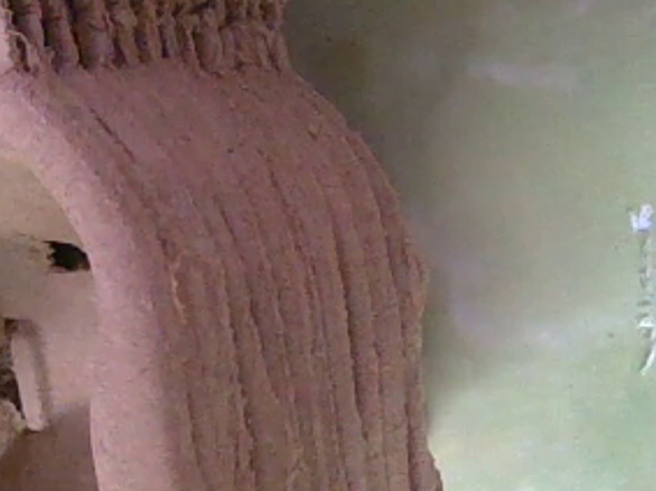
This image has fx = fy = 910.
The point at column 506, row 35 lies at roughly 0.165 metres from the camera.
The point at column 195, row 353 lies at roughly 0.093 metres from the camera.
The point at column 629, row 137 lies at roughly 0.157 metres from the camera.
